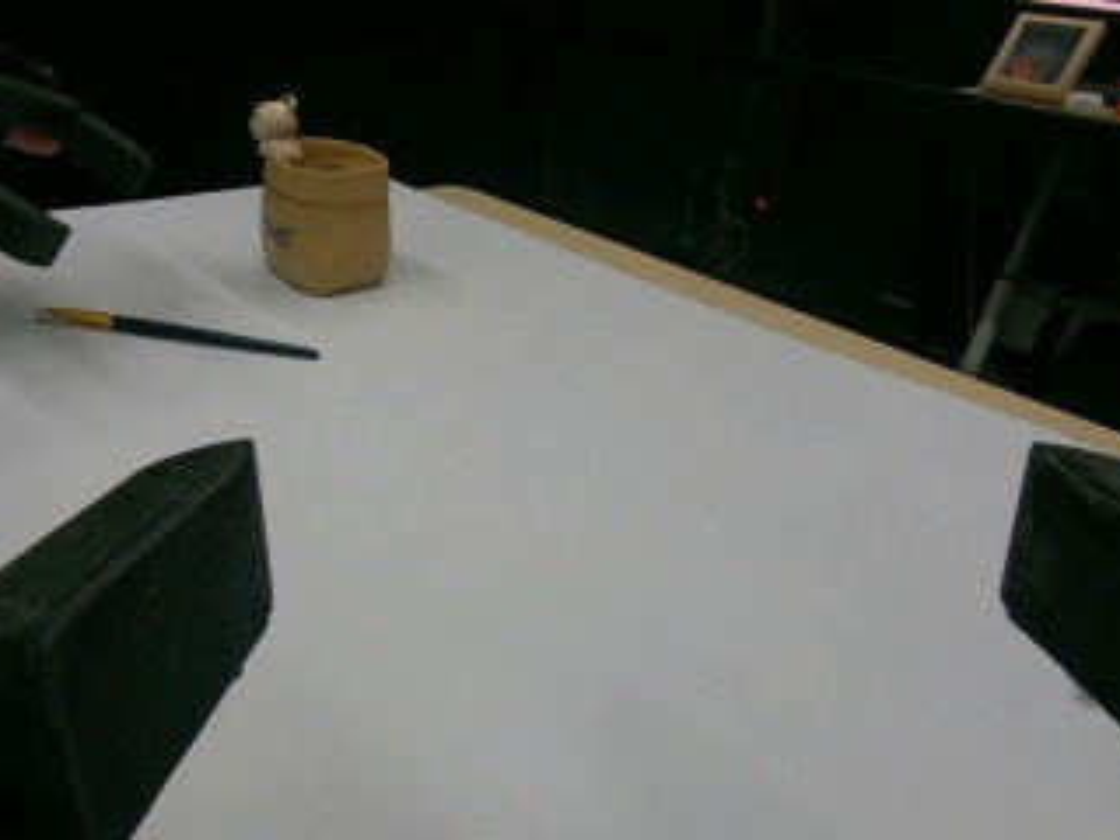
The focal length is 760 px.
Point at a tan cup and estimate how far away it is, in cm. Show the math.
Pixel: (327, 197)
Opposite edges: (264, 215), (386, 215)
Apparent size = 386 - 264 = 122 px
Actual size: about 7.1 cm
Distance from the camera = focal length * actual size / apparent size = 760 * 7.1 / 122 = 44.2 cm
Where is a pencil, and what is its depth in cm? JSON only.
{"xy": [89, 320], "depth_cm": 39.3}
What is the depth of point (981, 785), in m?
0.22
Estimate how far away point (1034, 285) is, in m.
1.49
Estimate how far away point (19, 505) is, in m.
0.28
